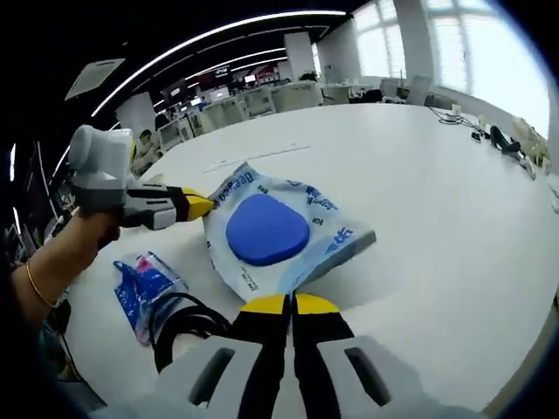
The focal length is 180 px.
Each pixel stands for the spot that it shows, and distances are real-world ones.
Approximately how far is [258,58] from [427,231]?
664.9 centimetres

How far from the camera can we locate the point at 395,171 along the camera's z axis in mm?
294

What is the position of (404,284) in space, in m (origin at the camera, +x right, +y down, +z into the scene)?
(0.118, 0.071, 0.147)

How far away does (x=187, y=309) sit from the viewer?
163mm

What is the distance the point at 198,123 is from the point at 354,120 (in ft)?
17.587

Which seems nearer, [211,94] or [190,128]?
[211,94]

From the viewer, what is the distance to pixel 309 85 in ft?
5.100

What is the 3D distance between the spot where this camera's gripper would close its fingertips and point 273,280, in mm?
27

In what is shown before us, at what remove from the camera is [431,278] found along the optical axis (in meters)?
0.141

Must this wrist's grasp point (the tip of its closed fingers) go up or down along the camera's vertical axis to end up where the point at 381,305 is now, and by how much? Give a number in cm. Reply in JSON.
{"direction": "down", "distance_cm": 3.0}

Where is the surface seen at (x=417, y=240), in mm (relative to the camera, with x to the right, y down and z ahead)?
(157, 33, 180)

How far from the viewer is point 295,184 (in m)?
0.212

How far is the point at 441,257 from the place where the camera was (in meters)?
0.153

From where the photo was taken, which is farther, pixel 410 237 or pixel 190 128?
pixel 190 128

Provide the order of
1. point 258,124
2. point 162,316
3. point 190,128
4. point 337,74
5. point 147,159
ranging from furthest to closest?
point 337,74, point 190,128, point 147,159, point 258,124, point 162,316

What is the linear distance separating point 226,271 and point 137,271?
188 mm

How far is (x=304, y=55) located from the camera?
390.2 cm

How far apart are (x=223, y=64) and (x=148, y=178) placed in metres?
6.047

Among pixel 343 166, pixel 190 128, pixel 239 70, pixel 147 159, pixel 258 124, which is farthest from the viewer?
pixel 239 70

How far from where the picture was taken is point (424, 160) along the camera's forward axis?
0.311m

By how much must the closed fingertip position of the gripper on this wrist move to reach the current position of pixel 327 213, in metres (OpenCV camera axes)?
(0.024, -0.055, 0.035)

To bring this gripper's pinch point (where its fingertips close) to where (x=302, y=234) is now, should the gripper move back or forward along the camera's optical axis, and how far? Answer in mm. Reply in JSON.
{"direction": "forward", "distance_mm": 33}

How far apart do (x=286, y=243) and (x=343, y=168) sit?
0.745 ft

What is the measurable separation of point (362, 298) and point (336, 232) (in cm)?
7.2

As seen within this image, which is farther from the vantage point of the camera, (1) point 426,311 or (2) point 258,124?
(2) point 258,124

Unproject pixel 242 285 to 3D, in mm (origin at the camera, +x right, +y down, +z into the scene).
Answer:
(-40, 64, 152)

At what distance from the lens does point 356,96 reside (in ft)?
6.460
